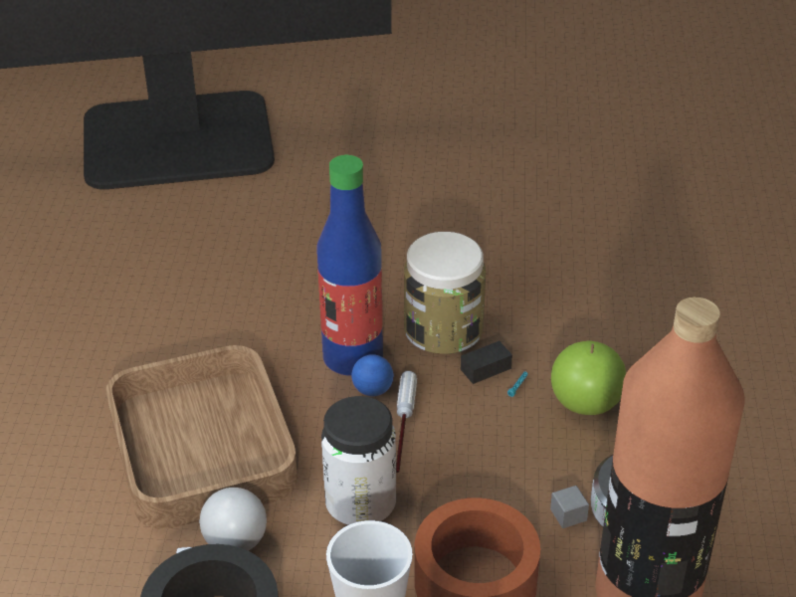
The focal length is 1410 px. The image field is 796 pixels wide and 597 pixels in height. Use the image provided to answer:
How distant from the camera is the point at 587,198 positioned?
158.9 centimetres

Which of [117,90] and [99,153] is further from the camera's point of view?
[117,90]

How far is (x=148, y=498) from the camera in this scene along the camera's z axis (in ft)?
3.970

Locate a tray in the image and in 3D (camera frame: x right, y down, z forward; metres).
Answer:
[199,434], at (-0.185, 0.127, 1.312)

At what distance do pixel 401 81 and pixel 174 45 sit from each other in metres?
0.318

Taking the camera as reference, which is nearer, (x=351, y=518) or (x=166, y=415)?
(x=351, y=518)

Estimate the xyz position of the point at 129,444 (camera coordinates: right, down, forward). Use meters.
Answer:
(-0.248, 0.135, 1.303)

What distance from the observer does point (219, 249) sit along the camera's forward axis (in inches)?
60.00

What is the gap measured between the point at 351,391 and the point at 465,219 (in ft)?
0.969

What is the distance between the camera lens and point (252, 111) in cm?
170.8

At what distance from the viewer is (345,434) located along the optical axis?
3.830 ft

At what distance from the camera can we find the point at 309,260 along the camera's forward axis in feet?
4.951

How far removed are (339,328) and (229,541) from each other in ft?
0.827

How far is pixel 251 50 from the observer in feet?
6.023

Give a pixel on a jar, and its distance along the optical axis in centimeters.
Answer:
(359, 460), 117.1 centimeters

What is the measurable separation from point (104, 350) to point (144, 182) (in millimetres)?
275

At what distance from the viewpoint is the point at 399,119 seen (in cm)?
171.1

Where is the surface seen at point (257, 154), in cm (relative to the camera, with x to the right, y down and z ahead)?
(-16.4, -16.8, 164.0)
